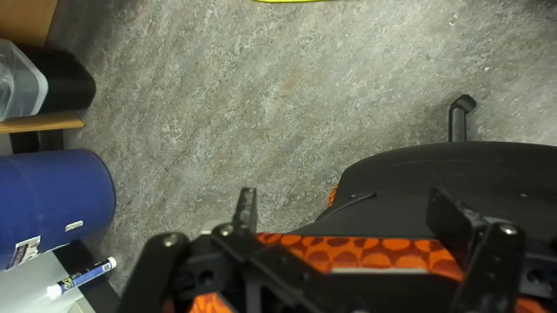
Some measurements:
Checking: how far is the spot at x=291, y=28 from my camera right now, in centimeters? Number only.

110.8

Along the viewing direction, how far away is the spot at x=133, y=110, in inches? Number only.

59.9

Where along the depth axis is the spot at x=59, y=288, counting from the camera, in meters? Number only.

1.507

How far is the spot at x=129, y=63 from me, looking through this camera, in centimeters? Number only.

149.0

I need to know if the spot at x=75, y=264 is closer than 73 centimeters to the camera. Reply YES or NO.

NO.

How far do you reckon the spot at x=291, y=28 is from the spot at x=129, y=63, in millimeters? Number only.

833

